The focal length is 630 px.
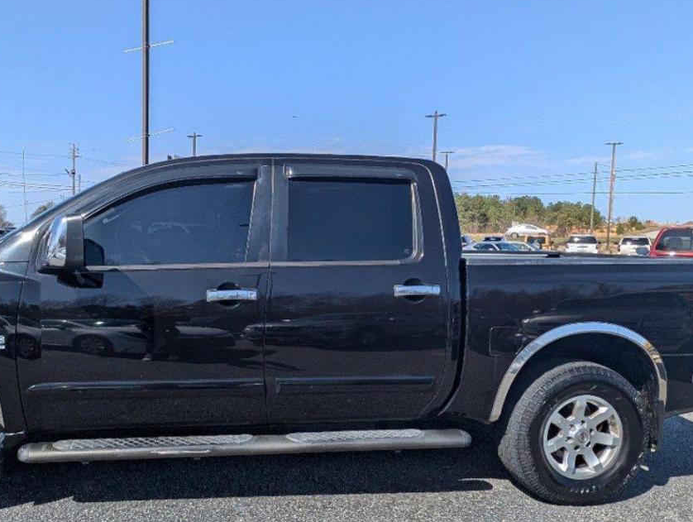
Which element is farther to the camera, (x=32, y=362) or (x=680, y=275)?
(x=680, y=275)

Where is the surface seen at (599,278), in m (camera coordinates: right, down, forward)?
(1.41, 0.10, 3.83)

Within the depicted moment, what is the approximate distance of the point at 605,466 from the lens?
3772 millimetres

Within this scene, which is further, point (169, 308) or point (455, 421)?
point (455, 421)

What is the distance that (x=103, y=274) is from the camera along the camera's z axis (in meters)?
3.07

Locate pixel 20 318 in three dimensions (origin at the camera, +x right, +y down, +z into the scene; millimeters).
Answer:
(-1650, 295, 2956)

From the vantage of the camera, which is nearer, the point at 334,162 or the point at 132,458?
the point at 132,458

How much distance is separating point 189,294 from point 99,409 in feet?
2.48

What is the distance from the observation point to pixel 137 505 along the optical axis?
127 inches

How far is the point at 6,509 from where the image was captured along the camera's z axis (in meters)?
3.07

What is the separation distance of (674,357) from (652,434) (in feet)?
1.51

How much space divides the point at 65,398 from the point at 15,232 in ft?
3.06

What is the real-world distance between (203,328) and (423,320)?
1192 mm

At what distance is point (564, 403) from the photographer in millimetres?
3722

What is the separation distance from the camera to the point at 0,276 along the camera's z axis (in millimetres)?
2979

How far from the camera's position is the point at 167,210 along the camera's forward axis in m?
3.31

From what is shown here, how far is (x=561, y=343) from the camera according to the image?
3.80m

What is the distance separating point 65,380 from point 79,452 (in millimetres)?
362

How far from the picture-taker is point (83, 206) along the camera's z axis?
320 cm

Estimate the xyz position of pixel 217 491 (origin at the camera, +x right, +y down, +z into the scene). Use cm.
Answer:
(-74, 131, 348)

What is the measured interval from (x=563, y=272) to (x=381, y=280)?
108 centimetres
